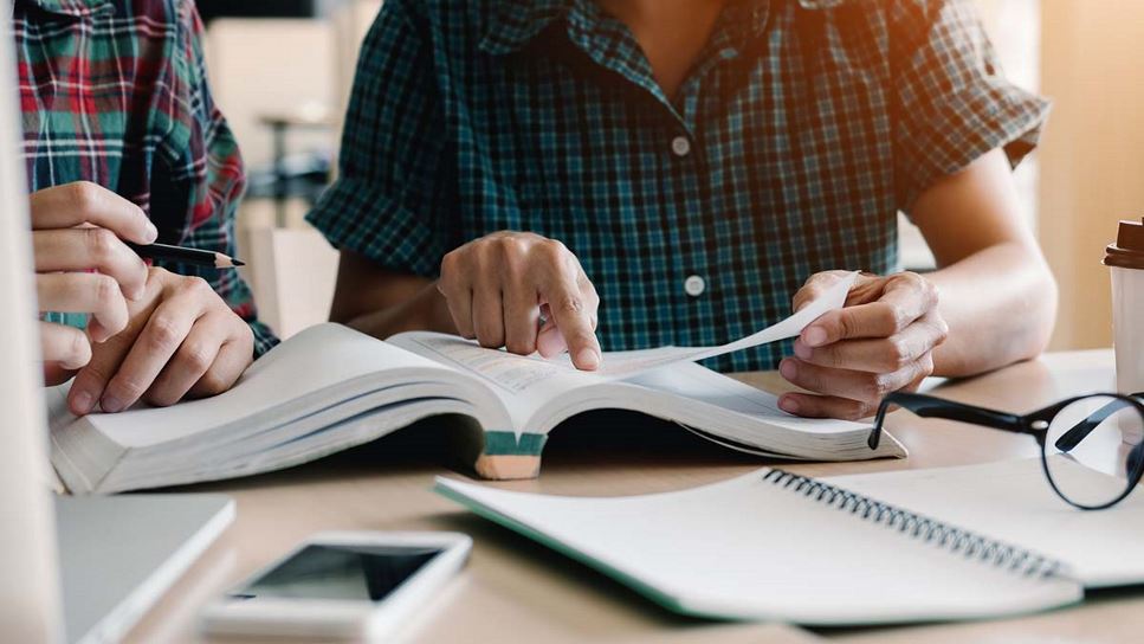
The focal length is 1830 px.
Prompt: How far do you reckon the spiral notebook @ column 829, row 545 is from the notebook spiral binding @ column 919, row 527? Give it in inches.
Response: ~1.7 inches

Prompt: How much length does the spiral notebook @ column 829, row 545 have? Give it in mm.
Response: ~294 millimeters

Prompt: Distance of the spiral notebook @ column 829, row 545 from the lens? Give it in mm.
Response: ~770 millimeters

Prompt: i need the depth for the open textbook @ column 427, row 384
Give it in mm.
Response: ~909 millimeters

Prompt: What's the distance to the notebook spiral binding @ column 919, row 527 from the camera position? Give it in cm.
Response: ~78.3 centimeters

